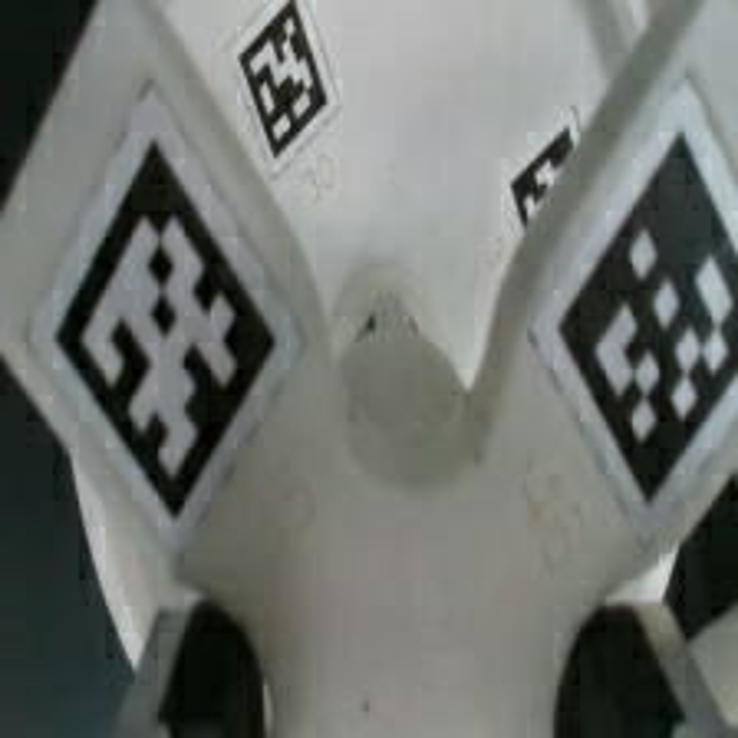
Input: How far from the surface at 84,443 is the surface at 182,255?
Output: 1.9 cm
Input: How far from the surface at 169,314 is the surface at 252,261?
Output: 1.1 cm
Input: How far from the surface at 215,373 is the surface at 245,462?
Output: 0.8 cm
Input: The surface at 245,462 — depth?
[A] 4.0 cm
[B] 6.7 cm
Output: [B]
